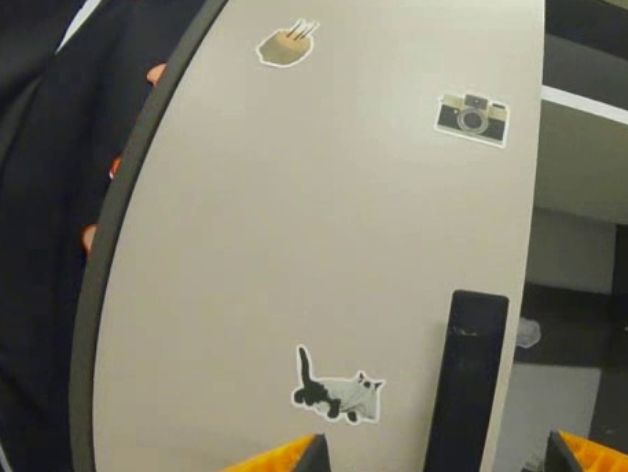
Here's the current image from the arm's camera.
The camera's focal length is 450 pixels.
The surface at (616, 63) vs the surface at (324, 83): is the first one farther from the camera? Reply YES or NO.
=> YES
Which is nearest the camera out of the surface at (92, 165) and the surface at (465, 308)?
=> surface at (465, 308)
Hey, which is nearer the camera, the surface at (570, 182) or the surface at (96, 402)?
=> surface at (96, 402)
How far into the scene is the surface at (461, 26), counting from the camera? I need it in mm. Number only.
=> 279
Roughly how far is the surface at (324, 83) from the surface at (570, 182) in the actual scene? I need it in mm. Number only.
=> 296
